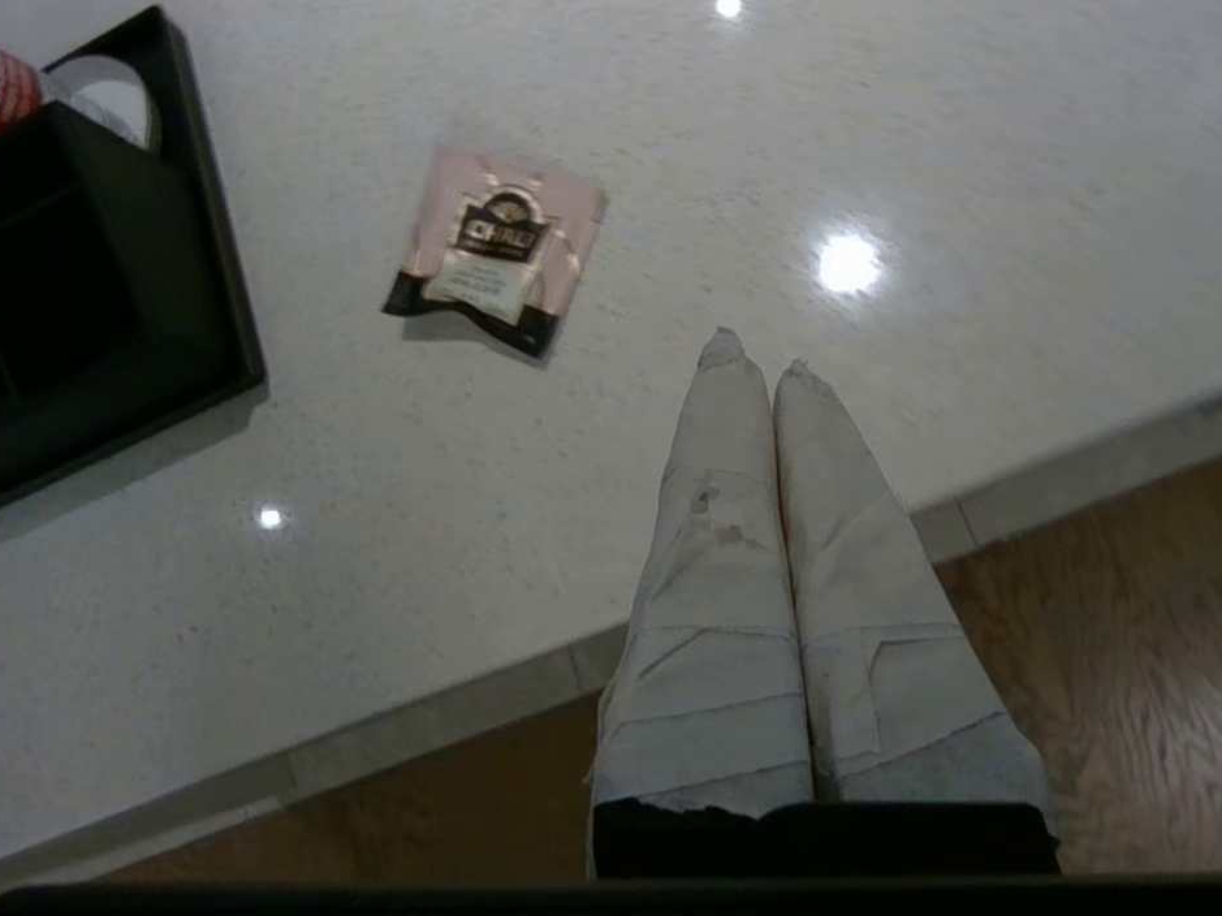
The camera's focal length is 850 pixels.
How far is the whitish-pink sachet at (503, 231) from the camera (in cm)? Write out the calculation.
Actual span ≈ 8.5 cm
Endpoints: (473, 320), (527, 162)
Span in the image = √((527 − 473)² + (320 − 162)²) = 167 px
Depth = focal length × actual span / span in the image = 850 × 8.5 / 167 = 43.3 cm
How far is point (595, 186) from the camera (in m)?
0.41
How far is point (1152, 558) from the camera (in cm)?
111.7
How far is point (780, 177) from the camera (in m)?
0.39
